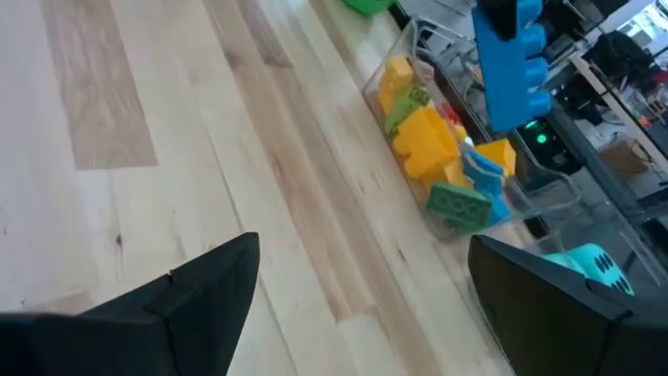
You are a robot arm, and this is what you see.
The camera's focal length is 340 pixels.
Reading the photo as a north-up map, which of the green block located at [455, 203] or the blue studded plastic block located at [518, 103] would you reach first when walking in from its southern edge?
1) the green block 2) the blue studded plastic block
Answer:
1
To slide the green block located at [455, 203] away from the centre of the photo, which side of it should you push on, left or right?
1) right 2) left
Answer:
2
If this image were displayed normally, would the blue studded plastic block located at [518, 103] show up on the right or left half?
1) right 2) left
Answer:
1
